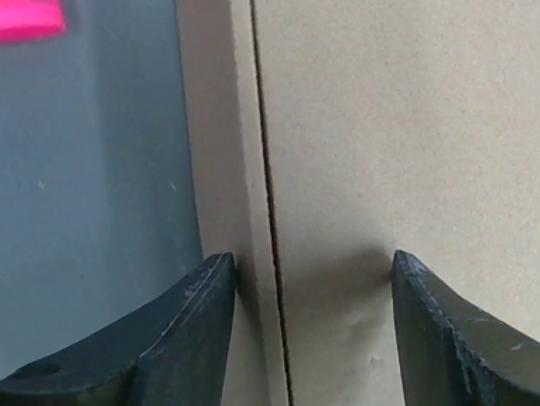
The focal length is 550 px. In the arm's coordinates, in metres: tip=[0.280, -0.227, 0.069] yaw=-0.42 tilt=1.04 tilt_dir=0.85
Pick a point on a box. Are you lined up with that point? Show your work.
Box: at (518, 116)
Going straight down, the gripper lands at: (310, 267)
Error right in the image ≈ 0.068 m
Error up in the image ≈ 0.047 m
Image right, in the arm's axes = (cos(yaw), sin(yaw)) = (cos(-0.42), sin(-0.42)) = (0.913, -0.408)
Image up, in the arm's axes = (-sin(yaw), cos(yaw)) = (0.408, 0.913)
Move = error right * image right + error up * image up = 0.068 * (0.913, -0.408) + 0.047 * (0.408, 0.913) = (0.081, 0.015) m
New position = tip + move = (0.280, -0.227) + (0.081, 0.015) = (0.361, -0.212) m
Distance to move = sqrt(0.081^2 + 0.015^2) = 0.082 m
Lined up (within 0.02 m)? 0.082 >= 0.02, so no
